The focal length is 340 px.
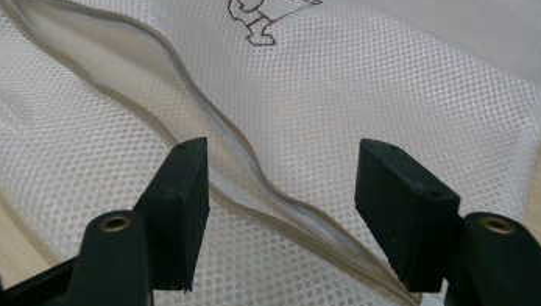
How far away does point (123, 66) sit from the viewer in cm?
21.2

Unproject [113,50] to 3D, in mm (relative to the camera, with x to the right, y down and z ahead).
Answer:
(-104, -68, 217)

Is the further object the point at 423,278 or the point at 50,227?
the point at 50,227

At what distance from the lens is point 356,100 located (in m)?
0.220

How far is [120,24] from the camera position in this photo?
0.604 ft

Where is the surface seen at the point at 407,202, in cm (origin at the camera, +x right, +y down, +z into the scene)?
(3.0, 1.1, 7.7)

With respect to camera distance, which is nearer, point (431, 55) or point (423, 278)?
point (423, 278)

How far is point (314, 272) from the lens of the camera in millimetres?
152

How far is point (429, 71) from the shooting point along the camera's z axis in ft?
0.772

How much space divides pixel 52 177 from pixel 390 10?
28.4 cm

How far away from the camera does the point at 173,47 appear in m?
0.172

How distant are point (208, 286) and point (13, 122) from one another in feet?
0.447

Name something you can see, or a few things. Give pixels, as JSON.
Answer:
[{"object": "mesh", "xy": [409, 56]}]

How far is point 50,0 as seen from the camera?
21.1 centimetres

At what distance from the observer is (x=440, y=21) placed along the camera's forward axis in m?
0.295

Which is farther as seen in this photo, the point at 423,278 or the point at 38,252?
the point at 38,252

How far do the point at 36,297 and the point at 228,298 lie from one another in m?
0.092

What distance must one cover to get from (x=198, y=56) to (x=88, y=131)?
0.236 ft
